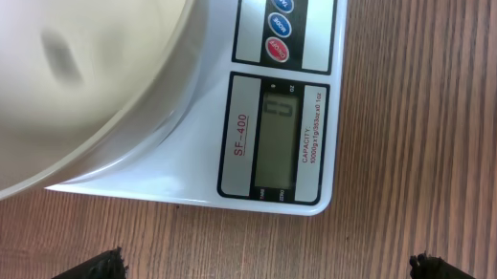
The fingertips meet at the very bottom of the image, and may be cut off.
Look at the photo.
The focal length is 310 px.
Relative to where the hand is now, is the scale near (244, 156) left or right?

left

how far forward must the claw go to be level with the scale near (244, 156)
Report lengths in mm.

78

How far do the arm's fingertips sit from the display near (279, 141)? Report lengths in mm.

84

